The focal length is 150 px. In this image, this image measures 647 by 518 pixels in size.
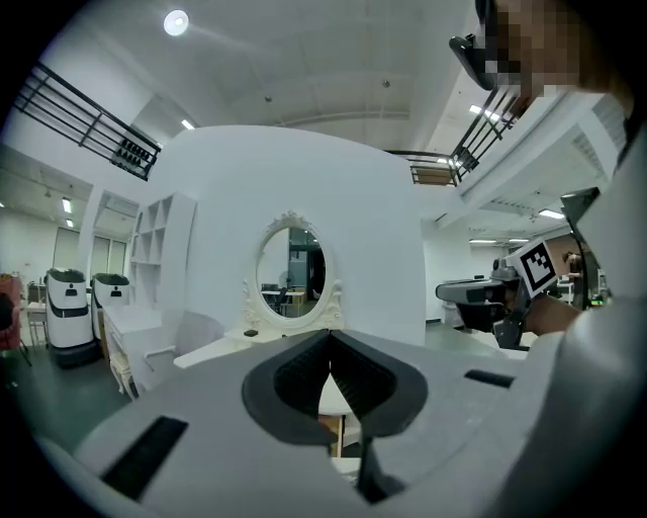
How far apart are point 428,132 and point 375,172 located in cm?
459.1

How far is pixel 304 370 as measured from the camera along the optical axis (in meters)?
0.071

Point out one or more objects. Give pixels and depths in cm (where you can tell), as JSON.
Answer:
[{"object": "tabletop", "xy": [217, 349], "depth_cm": 70.5}, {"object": "oval mirror", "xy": [291, 272]}]

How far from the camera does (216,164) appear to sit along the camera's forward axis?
1.226 m

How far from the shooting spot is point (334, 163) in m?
1.002

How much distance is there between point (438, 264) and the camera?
3442mm

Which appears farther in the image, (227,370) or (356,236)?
(356,236)

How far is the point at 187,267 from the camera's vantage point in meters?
1.086

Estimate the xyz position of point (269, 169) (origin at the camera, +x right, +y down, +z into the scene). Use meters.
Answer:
(-0.447, -0.696, 1.085)

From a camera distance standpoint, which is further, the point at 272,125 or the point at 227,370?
the point at 272,125

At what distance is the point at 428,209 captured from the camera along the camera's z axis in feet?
8.581

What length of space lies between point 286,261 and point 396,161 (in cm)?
105.3

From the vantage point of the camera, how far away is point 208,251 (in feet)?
3.494

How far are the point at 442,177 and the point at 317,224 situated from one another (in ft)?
10.632

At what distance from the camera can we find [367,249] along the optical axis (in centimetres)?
88.1

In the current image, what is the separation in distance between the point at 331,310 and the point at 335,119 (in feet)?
17.649

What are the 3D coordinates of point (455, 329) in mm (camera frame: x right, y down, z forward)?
(2980, 1678, 2661)

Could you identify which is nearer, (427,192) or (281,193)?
(281,193)
